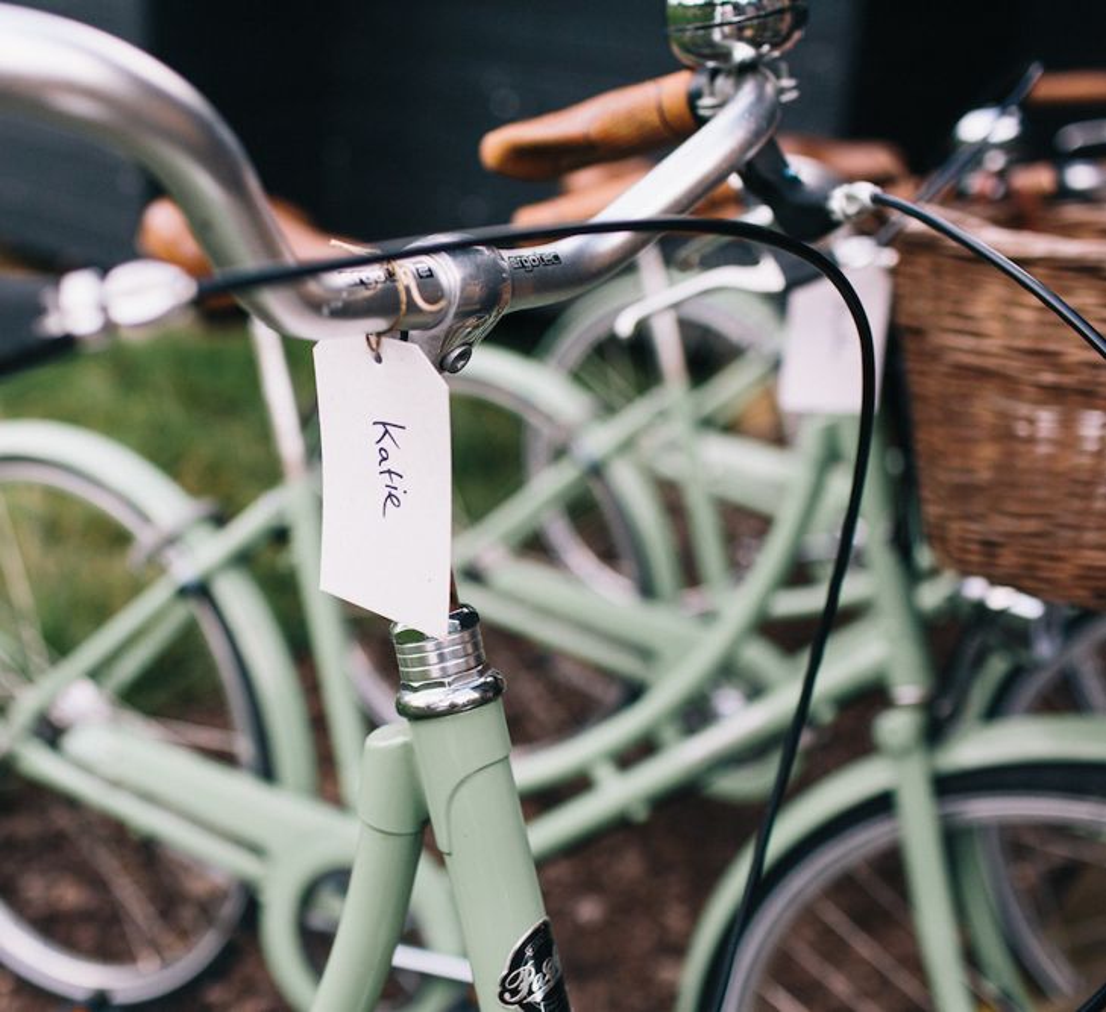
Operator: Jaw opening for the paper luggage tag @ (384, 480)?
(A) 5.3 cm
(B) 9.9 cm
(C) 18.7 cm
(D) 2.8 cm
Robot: A
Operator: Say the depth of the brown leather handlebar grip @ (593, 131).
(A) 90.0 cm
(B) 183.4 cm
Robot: A
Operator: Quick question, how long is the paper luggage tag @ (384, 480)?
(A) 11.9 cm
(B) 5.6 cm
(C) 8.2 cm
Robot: A
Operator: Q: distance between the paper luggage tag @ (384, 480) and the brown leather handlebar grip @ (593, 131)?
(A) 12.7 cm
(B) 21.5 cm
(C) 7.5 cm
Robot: B
